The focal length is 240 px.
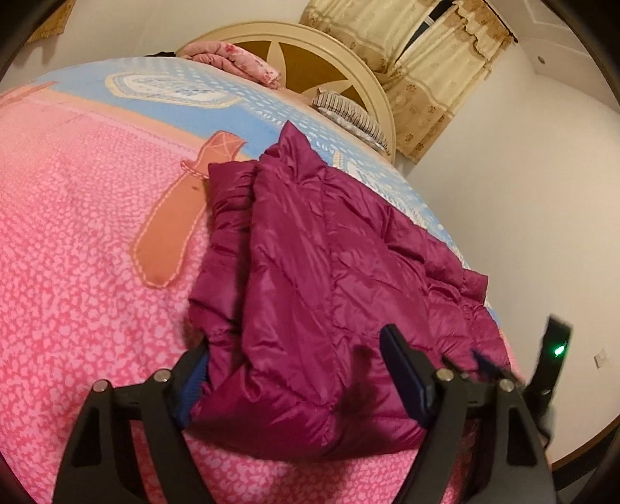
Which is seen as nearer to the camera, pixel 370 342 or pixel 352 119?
pixel 370 342

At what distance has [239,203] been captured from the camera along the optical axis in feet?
0.460

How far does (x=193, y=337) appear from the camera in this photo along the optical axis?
3.93 inches

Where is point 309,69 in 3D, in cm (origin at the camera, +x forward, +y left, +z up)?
(117.8, -5.1, 126.0)

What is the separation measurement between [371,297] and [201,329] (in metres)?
0.099

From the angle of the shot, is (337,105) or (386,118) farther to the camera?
(386,118)

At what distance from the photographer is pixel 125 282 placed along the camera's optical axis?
9.3 cm

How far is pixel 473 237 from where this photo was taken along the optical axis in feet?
4.509

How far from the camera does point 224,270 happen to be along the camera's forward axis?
11.2cm

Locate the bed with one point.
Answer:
[77, 271]

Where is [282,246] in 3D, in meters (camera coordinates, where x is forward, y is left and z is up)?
(0.114, 0.009, 0.007)

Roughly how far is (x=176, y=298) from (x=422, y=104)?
193.5cm

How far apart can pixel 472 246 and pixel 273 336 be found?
70.22 inches

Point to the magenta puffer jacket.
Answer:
(317, 279)

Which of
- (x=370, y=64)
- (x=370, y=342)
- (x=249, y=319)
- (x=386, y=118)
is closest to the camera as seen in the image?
(x=249, y=319)

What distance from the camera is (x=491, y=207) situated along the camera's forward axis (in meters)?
1.257

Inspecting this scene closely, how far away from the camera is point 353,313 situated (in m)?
0.131

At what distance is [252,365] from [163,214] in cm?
11.4

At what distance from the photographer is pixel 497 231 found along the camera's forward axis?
1181mm
